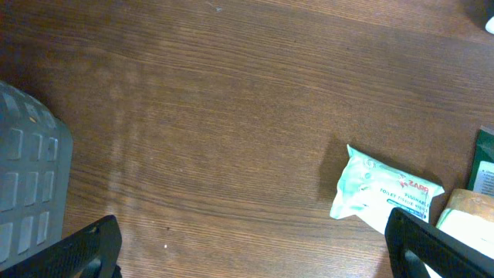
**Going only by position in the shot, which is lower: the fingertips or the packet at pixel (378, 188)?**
In the shot, the fingertips appear lower than the packet at pixel (378, 188).

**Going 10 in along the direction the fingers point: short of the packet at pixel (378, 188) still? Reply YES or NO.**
NO

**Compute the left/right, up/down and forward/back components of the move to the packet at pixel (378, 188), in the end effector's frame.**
Move the gripper 14.0 cm right, 9.2 cm down and 14.5 cm forward.

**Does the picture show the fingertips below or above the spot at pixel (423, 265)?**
The fingertips appear above the spot at pixel (423, 265) in the picture.

